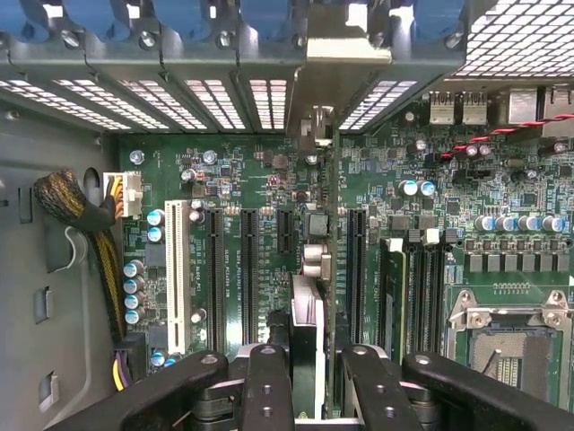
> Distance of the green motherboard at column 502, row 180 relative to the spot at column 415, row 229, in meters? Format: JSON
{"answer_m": 0.066}
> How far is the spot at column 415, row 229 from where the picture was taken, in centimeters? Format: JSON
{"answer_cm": 18.9}
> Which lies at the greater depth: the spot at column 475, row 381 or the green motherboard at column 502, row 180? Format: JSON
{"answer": "green motherboard at column 502, row 180"}
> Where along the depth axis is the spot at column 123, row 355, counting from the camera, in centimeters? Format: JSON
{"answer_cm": 18.6}
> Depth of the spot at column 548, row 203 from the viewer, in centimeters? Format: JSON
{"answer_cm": 20.7}
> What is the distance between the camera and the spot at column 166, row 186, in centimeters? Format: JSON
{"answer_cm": 20.3}
